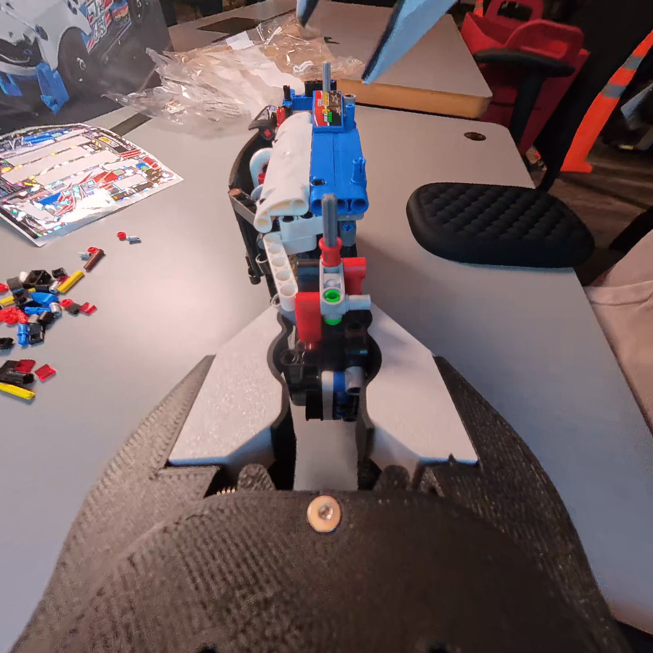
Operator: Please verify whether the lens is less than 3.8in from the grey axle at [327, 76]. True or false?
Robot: False
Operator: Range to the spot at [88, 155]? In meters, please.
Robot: 0.317m
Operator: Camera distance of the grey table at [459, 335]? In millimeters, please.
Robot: 219mm
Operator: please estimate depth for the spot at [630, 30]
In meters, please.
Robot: 0.687m
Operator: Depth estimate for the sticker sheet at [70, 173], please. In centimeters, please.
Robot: 29.7cm
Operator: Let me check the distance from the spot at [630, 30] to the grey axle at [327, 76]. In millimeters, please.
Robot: 1101mm
